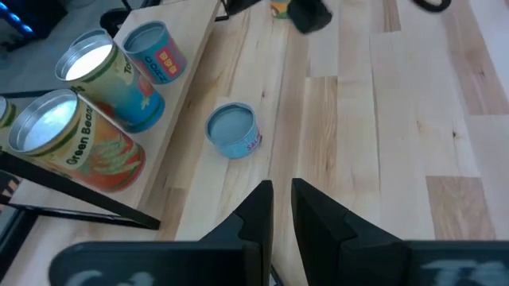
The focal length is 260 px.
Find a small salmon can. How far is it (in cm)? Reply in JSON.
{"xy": [151, 48], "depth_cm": 32.7}
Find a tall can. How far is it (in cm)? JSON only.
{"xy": [98, 71], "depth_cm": 25.6}
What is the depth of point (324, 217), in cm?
7.1
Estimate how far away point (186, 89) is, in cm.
36.5
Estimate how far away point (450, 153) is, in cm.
27.0
